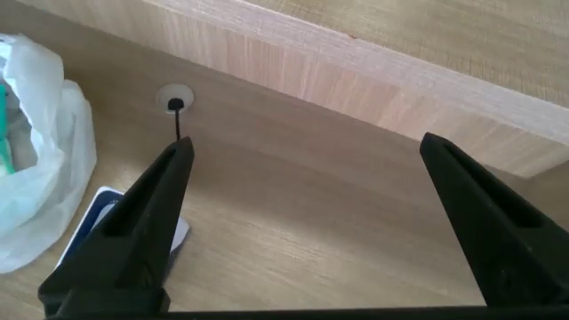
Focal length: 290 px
Looking at the spot at pixel 428,33 and the spot at pixel 484,267, what sits nearer the lens is the spot at pixel 484,267.
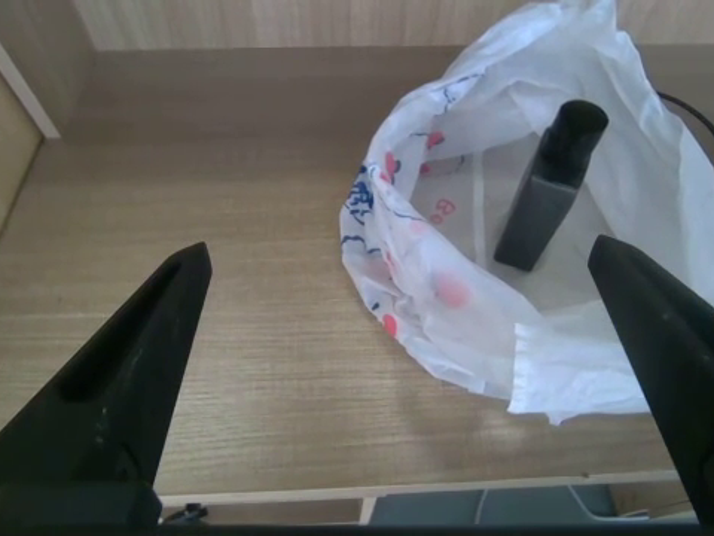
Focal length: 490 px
Looking at the spot at pixel 310,118 and the spot at pixel 543,52, what sits nearer the lens is the spot at pixel 543,52.
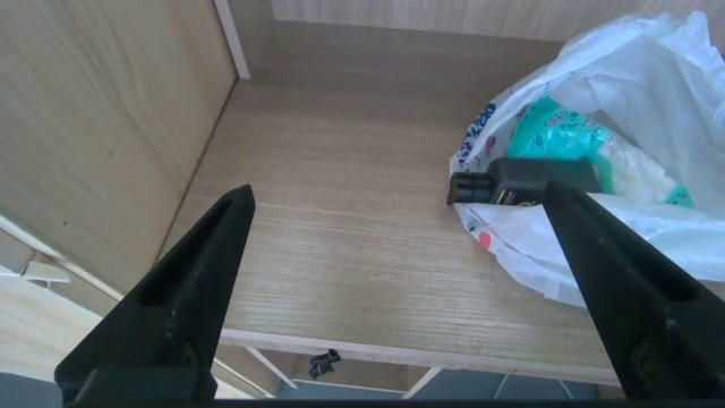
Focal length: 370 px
Looking at the spot at pixel 37,184 and the spot at pixel 288,217, what sits nearer the lens is the spot at pixel 37,184.
